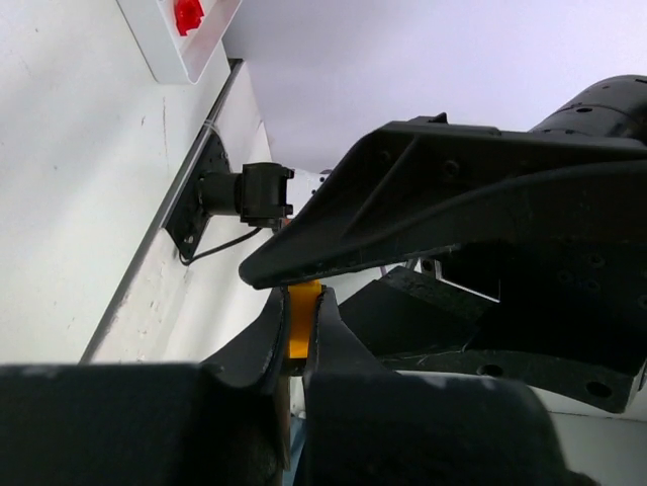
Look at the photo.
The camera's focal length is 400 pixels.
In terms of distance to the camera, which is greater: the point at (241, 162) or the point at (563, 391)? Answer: The point at (241, 162)
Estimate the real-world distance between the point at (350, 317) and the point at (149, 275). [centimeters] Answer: 37.1 centimetres
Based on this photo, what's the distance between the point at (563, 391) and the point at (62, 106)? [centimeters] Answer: 40.3 centimetres
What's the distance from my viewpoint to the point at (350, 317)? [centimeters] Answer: 16.3 centimetres
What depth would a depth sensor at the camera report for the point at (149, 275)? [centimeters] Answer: 46.5 centimetres
